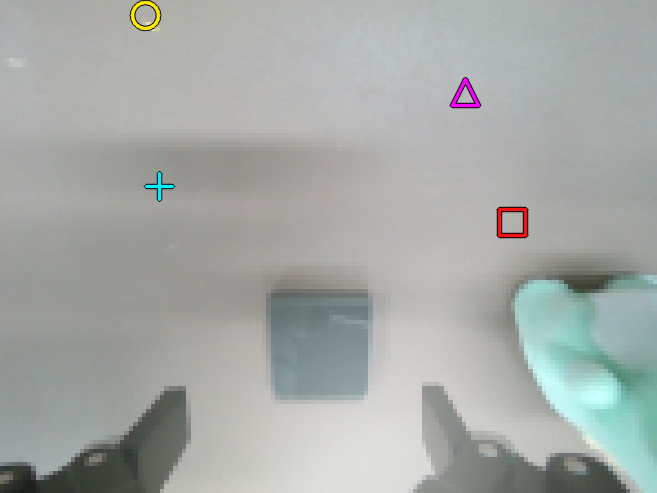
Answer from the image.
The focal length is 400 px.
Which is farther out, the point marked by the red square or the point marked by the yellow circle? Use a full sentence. Of the two, the point marked by the red square and the point marked by the yellow circle, the farther is the point marked by the red square.
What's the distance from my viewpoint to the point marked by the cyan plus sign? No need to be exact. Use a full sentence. The photo places the point marked by the cyan plus sign at a depth of 25 centimeters.
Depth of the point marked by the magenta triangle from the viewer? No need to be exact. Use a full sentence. The estimated depth of the point marked by the magenta triangle from the camera is 24 centimeters.
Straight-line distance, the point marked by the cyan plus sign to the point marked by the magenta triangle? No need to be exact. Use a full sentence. In the real scene, the point marked by the cyan plus sign and the point marked by the magenta triangle are separated by 20 centimeters, point to point.
